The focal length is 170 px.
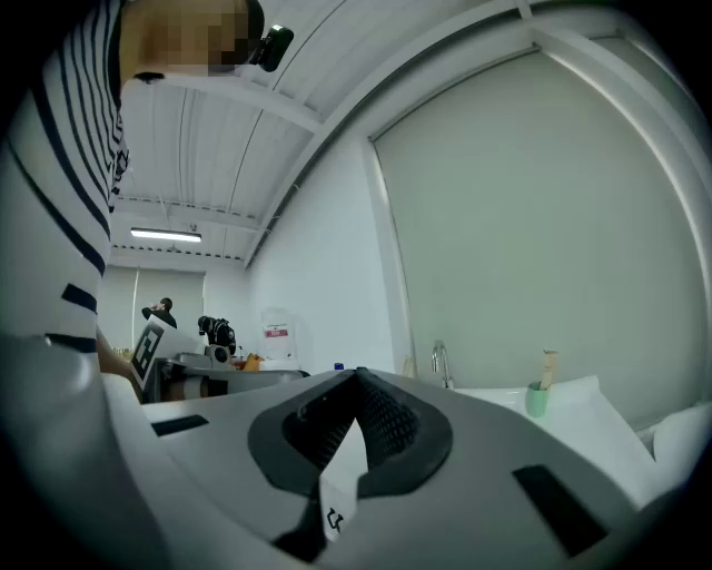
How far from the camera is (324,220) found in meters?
1.248

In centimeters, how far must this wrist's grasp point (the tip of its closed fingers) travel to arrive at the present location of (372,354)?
76.0

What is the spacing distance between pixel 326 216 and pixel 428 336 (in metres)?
1.080

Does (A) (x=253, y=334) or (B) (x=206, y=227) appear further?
(A) (x=253, y=334)

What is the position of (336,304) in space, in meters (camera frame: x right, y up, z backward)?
(-0.128, -0.124, -1.044)

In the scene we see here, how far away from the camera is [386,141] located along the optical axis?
3.471 feet

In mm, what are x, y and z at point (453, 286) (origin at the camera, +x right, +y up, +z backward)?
(434, -8, -697)

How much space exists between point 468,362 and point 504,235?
1.817ft

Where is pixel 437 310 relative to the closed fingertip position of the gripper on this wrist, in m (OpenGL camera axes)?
(0.386, -0.066, -0.634)

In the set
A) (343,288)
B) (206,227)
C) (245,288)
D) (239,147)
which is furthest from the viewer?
(245,288)

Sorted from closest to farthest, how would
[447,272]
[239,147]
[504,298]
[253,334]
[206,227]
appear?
[504,298]
[447,272]
[239,147]
[206,227]
[253,334]

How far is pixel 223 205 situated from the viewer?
1.937m

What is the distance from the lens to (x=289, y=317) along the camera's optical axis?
1441 millimetres

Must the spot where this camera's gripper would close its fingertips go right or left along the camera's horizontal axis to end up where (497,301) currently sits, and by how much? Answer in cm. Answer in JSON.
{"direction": "right", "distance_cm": 57.0}

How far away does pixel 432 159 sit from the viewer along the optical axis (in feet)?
2.606

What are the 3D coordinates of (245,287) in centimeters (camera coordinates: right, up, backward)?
(-267.6, -7.1, -360.2)

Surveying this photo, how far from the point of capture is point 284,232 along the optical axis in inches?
77.25

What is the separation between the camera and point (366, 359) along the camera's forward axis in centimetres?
82.6

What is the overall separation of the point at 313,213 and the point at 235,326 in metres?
3.370

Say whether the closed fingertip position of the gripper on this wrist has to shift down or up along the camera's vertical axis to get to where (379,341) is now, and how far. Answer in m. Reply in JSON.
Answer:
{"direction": "down", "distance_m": 0.216}

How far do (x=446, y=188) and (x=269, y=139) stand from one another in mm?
1702

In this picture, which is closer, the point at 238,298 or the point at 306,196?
the point at 306,196

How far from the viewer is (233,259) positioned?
140.32 inches

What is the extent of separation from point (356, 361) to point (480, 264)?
774mm

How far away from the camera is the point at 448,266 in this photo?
0.720 metres

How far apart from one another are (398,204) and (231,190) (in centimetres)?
219.1

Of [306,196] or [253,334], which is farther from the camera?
[253,334]
